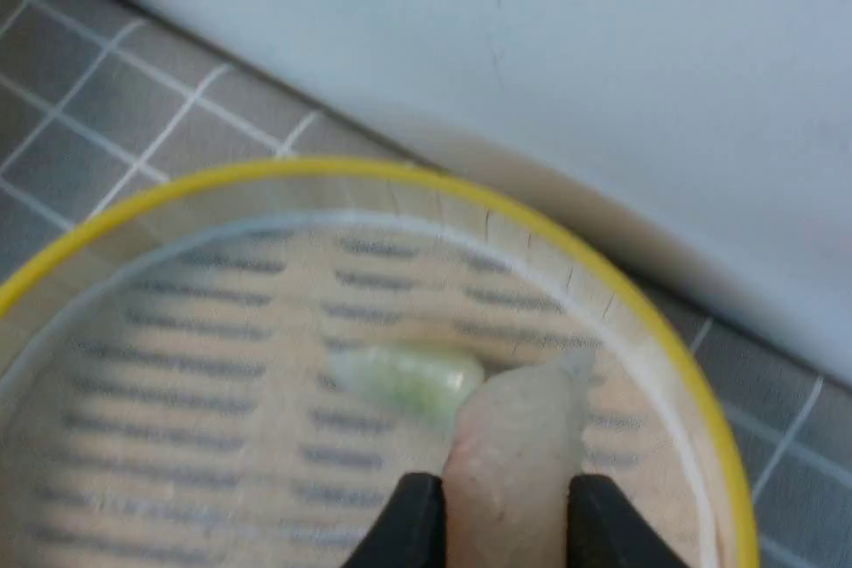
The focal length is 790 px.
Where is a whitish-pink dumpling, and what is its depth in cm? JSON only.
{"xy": [514, 462], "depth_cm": 11.1}
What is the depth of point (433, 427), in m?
0.276
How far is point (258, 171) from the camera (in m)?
0.286
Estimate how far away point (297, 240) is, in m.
0.301
